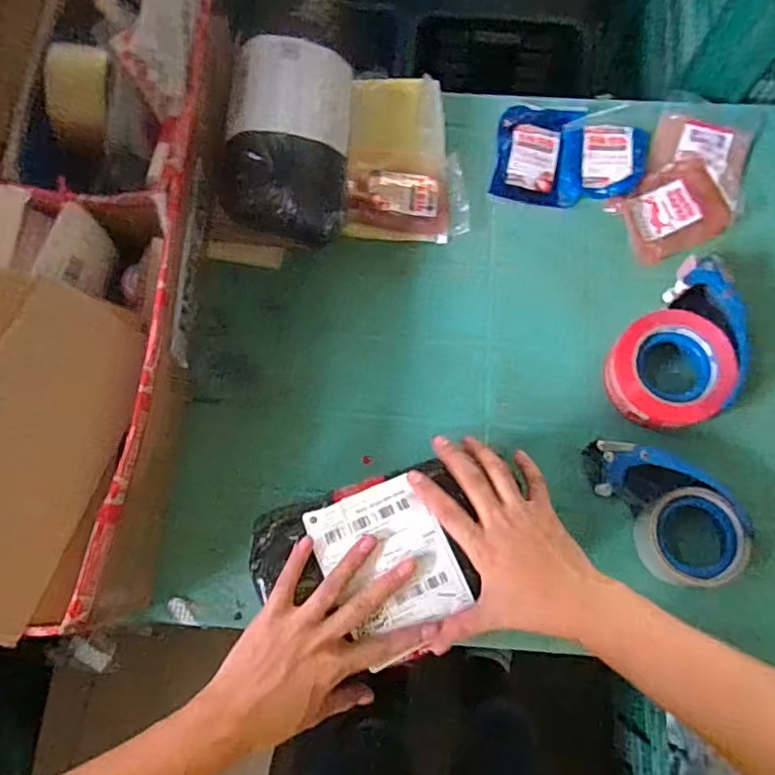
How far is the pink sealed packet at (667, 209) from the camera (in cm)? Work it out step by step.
Edges: (628, 234), (720, 189)
Physical size ≈ 11.0 cm
Size in pixels = √((720 - 628)² + (234 - 189)²) = 102 px
Focal length ≈ 600 px
Distance = focal length × physical size / size in pixels = 600 × 11.0 / 102 = 64.7 cm
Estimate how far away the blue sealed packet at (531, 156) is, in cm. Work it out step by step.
Edges: (537, 108), (537, 205)
Physical size ≈ 10.9 cm
Size in pixels = 205 - 108 = 97 px
Distance = focal length × physical size / size in pixels = 600 × 10.9 / 97 = 67.4 cm
